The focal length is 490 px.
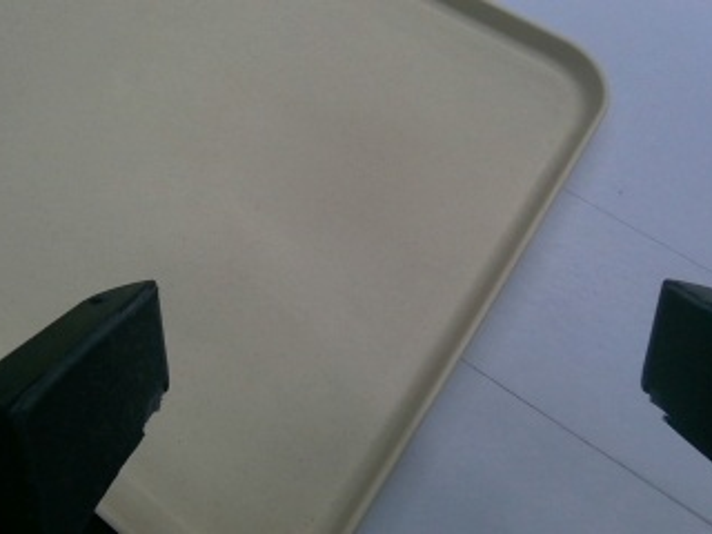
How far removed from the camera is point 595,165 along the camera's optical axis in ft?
0.717

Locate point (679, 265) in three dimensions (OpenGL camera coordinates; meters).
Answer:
(0.137, 0.000, -0.203)

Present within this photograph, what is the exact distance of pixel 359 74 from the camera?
0.233 meters

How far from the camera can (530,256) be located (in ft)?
0.661

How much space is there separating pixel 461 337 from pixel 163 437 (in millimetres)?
112

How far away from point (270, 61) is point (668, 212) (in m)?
0.197

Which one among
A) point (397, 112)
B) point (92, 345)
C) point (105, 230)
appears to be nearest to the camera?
point (92, 345)

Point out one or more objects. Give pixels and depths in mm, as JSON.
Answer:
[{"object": "tray", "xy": [508, 268], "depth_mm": 191}]

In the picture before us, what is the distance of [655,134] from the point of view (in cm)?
22.6

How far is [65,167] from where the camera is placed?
207 millimetres

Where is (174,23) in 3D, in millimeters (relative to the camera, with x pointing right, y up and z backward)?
(-91, 123, -243)

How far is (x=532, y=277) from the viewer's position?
0.650ft

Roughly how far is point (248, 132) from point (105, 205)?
6.8 cm

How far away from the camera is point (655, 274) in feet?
0.660

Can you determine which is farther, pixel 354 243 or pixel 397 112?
pixel 397 112

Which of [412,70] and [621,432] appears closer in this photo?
[621,432]

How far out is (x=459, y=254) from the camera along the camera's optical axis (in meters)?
0.200

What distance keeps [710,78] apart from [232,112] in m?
0.237
